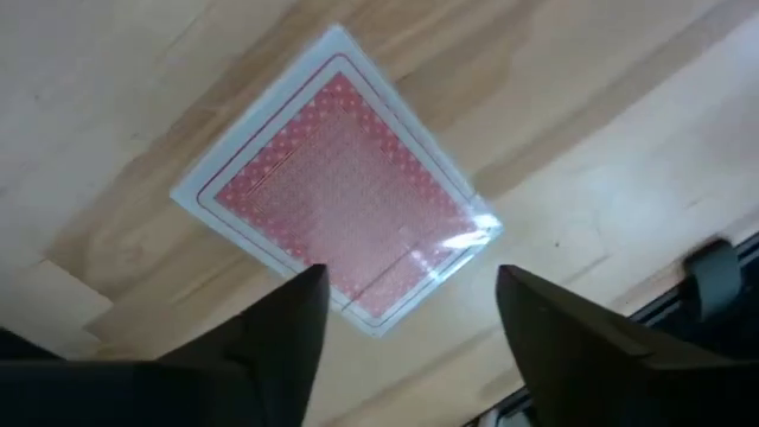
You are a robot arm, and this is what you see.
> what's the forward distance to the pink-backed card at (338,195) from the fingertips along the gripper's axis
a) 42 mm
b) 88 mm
a
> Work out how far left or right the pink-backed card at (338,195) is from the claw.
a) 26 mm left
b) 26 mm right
a
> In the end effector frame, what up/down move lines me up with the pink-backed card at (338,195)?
14 mm up
